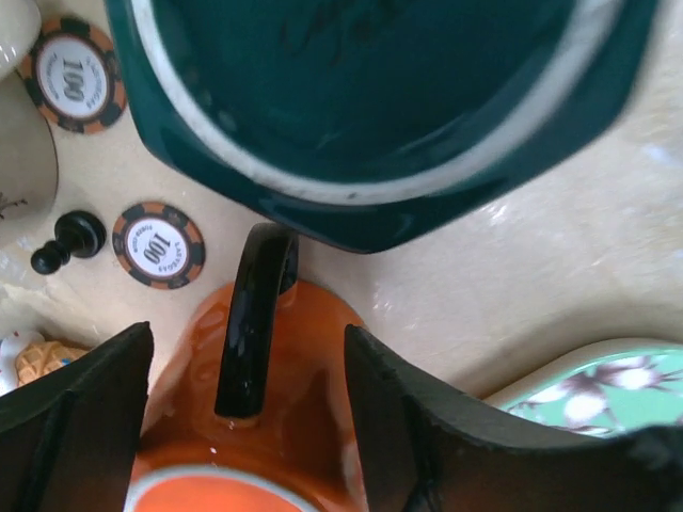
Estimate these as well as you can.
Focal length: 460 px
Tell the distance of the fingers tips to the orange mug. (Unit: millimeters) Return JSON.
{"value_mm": 23}

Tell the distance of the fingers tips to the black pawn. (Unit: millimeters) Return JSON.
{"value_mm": 89}

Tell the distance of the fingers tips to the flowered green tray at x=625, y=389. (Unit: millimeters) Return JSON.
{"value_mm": 154}

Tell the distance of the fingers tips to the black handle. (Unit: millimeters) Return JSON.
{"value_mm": 38}

